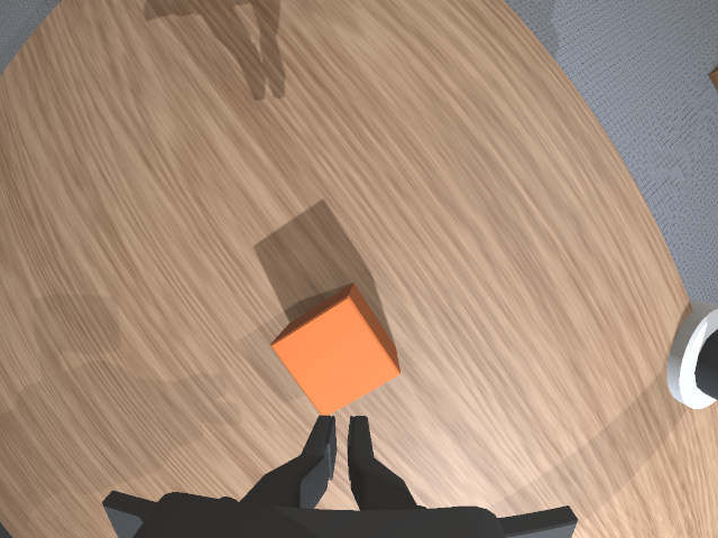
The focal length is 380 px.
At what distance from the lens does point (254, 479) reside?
25.2 cm

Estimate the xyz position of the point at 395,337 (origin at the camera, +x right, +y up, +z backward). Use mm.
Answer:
(23, -43, -236)

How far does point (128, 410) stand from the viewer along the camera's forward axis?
0.25 m

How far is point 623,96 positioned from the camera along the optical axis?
3.408 ft

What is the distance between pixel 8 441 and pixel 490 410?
495 millimetres

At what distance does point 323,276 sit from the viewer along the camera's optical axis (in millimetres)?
234

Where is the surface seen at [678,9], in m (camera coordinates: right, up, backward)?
(1.385, 1.155, -0.969)

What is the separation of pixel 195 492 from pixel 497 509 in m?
0.24

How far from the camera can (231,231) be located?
23.4 cm

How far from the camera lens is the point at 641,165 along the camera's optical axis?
3.481 feet

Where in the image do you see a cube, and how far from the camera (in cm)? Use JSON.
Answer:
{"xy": [338, 351], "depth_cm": 18.9}

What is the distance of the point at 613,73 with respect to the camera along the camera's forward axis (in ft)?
3.38

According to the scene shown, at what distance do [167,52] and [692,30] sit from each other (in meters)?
1.98

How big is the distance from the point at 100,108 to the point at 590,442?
0.46 meters

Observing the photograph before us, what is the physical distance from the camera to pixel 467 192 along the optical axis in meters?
0.23
